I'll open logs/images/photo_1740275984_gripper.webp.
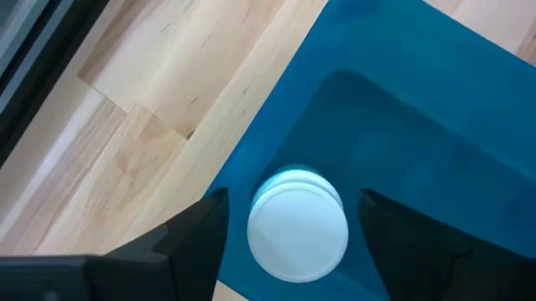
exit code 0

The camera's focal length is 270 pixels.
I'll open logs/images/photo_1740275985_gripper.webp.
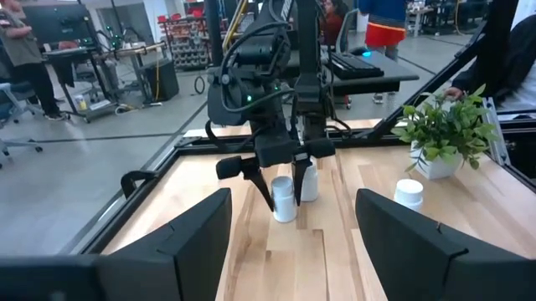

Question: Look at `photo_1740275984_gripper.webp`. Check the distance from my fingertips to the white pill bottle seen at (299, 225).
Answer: roughly 1.9 cm

